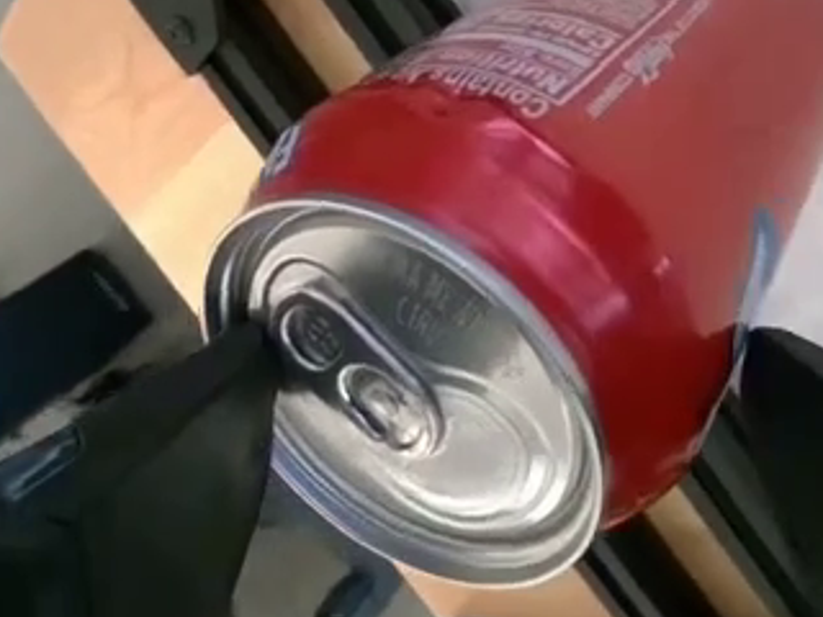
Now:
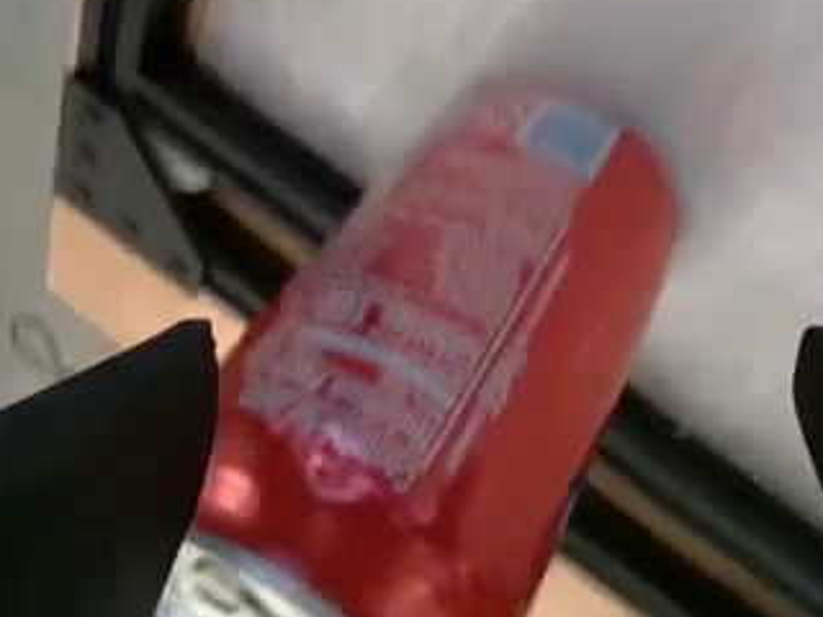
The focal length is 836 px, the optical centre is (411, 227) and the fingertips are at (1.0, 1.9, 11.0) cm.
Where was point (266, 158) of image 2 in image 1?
out of view
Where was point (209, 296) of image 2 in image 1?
[207, 81]
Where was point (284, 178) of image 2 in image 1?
out of view
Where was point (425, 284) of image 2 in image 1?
out of view
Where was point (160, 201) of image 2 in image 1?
out of view
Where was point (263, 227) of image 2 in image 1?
[309, 7]
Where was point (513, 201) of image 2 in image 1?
out of view
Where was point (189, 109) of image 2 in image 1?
out of view
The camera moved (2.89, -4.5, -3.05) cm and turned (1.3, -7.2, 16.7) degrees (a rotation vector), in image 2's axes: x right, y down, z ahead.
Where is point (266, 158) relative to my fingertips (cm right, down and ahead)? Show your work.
Same point in image 1: out of view, so can't triangulate
Depth by eye ~ 22.7 cm
Right of the camera = (x - centre x) * depth / focal length = (266 - 411) * 22.7 / 836 = -3.9 cm
Down from the camera = (y - centre y) * depth / focal length = (158 - 227) * 22.7 / 836 = -1.9 cm
Offset = (right, down, depth) - fingertips = (-3.9, -1.9, 22.7) - (1.0, 1.9, 11.0) = (-4.9, -3.8, 11.7) cm
Is that point where the fingertips would close? no
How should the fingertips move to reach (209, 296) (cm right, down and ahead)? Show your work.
Same point in image 1: (207, 81)
Lens distortion: small
With the camera's turn undone = (207, 81) rotated by (-1.3, 7.2, -16.7) degrees = (285, 152)
Parallax in y = 152 - 296 = -144 px
Pixels from centre = 152 - 227 = -75 px
Depth = (focal length * move down - pixels from centre * move ahead) / parallax = (836 * (-4.5) - (-75) * (-3.05)) / (-144) = (-3762 - 228.75) / (-144) = -3990.75 / (-144) = 27.7 cm
Right of the camera = (x - centre x) * depth / focal length = (209 - 411) * 27.7 / 836 = -6.7 cm
Down from the camera = (y - centre y) * depth / focal length = (296 - 227) * 27.7 / 836 = 2.3 cm
Offset = (right, down, depth) - fingertips = (-6.7, 2.3, 27.7) - (1.0, 1.9, 11.0) = (-7.7, 0.4, 16.7) cm
Is that point where the fingertips would close? no
